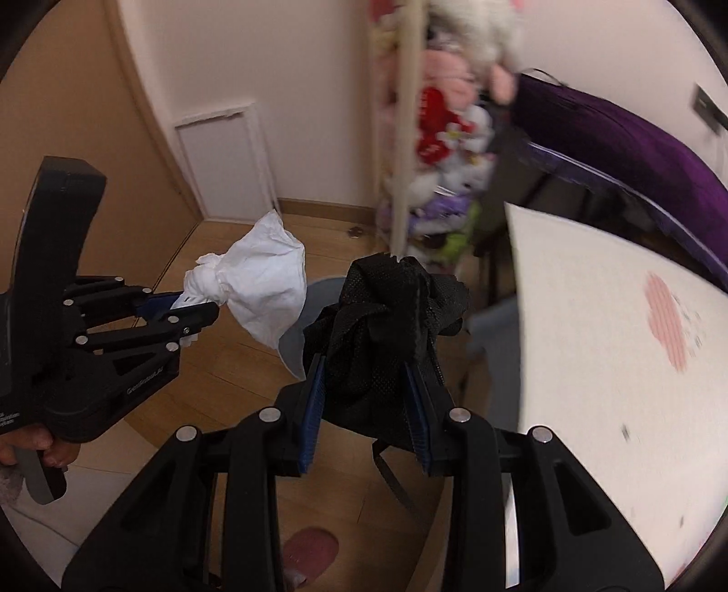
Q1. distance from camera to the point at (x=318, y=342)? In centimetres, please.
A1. 14.5 cm from the camera.

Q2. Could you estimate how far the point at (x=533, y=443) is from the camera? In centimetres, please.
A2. The camera is 6.1 cm from the point at (x=533, y=443).

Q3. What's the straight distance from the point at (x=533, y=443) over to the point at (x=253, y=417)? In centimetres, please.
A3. Straight line: 8.5 cm.

